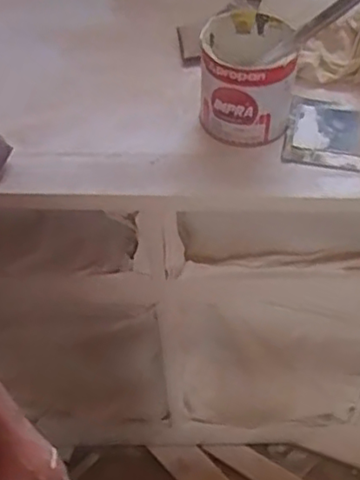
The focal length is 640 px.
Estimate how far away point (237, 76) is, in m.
0.671
